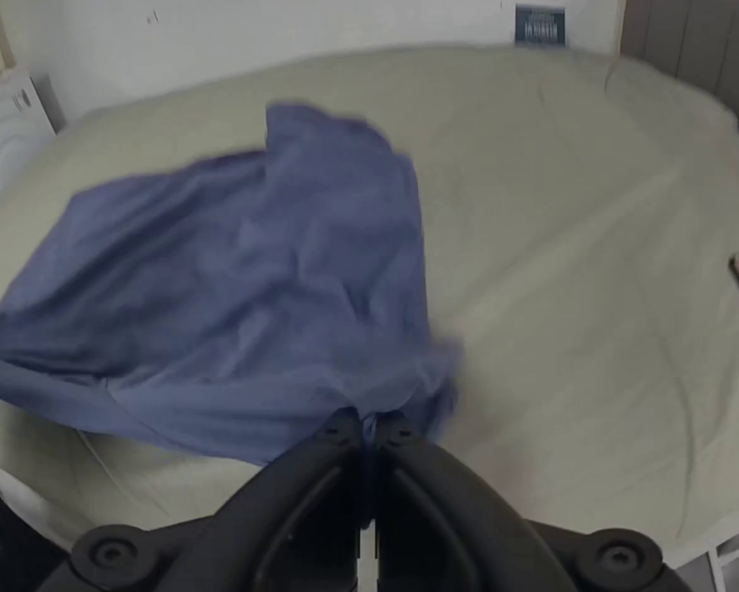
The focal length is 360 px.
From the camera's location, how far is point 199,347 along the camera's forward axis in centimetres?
27.1

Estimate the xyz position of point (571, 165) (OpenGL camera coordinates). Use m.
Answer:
(0.261, 0.162, -0.390)

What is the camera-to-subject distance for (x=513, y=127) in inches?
18.24

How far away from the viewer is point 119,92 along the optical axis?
39.57 inches

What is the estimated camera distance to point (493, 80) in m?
0.602

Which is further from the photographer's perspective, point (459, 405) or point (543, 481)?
point (459, 405)

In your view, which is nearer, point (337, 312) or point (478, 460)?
point (478, 460)

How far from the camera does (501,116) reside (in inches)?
19.15

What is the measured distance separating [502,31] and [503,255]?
1.015m

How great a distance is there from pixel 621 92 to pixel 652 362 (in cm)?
63.1

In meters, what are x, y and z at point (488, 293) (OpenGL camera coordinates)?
(0.101, 0.001, -0.294)

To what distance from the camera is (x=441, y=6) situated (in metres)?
0.829

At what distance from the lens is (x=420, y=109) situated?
529mm

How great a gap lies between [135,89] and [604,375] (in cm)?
156.2

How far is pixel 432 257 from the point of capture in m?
0.326

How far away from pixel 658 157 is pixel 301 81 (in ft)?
2.454

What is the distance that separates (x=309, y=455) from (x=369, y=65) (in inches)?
35.06

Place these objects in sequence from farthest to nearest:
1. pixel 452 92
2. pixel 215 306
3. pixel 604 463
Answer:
pixel 452 92 → pixel 215 306 → pixel 604 463

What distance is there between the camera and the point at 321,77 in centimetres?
72.1

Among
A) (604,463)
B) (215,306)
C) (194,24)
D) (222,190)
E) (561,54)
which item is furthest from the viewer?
(194,24)

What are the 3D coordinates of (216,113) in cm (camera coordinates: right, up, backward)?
(-33.3, 38.5, -65.5)

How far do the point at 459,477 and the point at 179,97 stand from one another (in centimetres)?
113.1

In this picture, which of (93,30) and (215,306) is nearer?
(215,306)
